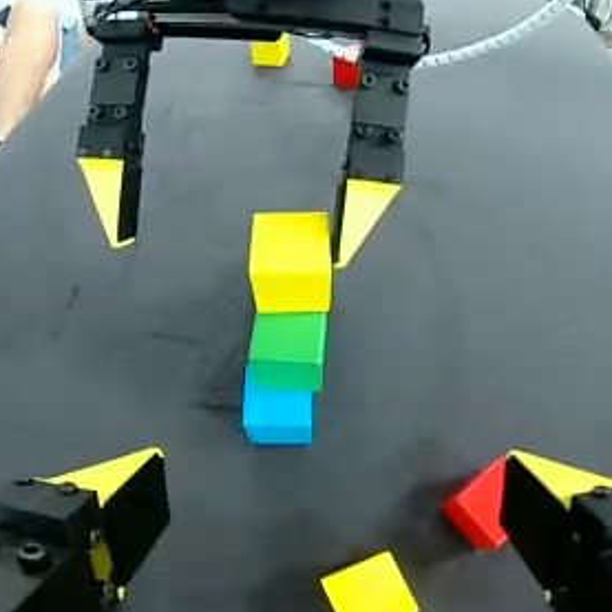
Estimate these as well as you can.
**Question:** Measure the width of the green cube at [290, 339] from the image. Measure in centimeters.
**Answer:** About 3.0 cm

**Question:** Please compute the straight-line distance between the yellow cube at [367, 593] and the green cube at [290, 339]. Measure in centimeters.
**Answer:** About 11.1 cm

